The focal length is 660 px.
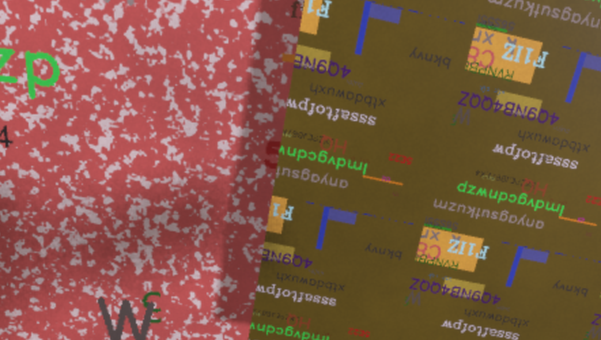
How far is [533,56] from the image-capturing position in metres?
0.185

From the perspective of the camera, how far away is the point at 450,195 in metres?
0.203

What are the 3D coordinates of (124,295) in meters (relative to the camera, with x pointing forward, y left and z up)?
(0.255, 0.064, -0.047)

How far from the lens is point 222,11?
0.706ft

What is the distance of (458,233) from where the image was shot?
207 mm

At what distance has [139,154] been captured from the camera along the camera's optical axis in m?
0.235

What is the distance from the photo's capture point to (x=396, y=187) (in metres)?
0.204

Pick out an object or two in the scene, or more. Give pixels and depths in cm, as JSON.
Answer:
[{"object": "book", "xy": [492, 112], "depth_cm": 19.2}]

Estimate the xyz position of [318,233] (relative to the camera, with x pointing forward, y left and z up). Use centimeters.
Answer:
(21.3, -0.6, -2.0)

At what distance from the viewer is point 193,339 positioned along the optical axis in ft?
0.845

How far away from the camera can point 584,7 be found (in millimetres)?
179
